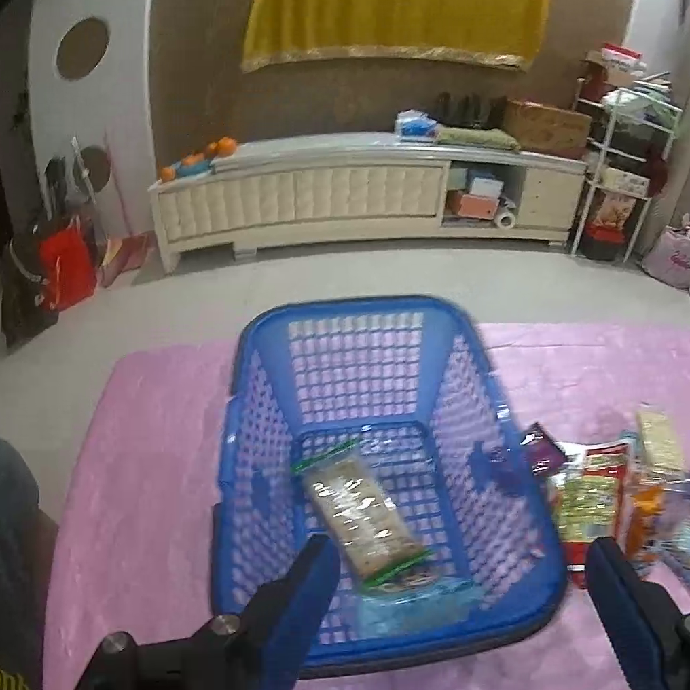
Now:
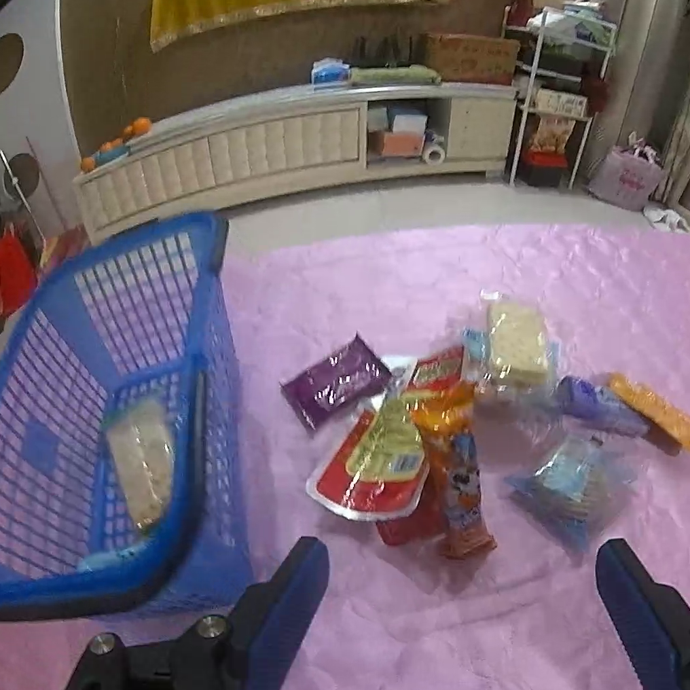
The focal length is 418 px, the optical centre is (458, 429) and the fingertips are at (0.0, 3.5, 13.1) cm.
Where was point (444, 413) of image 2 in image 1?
[650, 500]
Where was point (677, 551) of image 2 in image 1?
out of view
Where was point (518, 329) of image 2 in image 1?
[661, 432]
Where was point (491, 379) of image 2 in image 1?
[647, 471]
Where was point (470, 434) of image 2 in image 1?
[662, 514]
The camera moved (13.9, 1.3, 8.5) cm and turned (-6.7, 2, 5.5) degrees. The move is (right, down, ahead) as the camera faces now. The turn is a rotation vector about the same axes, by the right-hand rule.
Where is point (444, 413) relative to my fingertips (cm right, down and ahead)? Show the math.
Match in image 1: (650, 500)
Lens distortion: too large to triangulate
Depth by eye ≈ 19.6 cm
Right of the camera = (x − centre x) × depth ÷ focal length = (444 − 458) × 19.6 ÷ 418 = -0.7 cm
Down from the camera = (y − centre y) × depth ÷ focal length = (413 − 429) × 19.6 ÷ 418 = -0.8 cm
Offset = (right, down, depth) − fingertips = (-0.7, -0.8, 19.6) − (0.0, 3.5, 13.1) = (-0.7, -4.3, 6.5) cm
Between the fingers? no
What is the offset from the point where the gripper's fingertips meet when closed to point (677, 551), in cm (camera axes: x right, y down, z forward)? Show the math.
Match in image 1: out of view, so can't triangulate
Depth by eye ≈ 25.3 cm
Right of the camera ≈ 15.2 cm
Down from the camera ≈ 8.5 cm
Offset = (right, down, depth) − fingertips = (15.2, 8.5, 25.3) − (0.0, 3.5, 13.1) = (15.2, 5.0, 12.2) cm
Between the fingers? no
